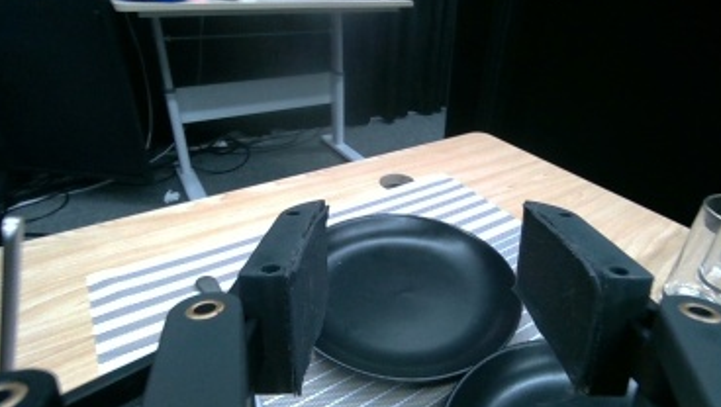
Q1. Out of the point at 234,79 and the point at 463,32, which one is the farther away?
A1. The point at 234,79.

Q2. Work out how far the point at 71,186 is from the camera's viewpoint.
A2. 1.78 metres.

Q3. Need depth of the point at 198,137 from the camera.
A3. 2.11 metres.

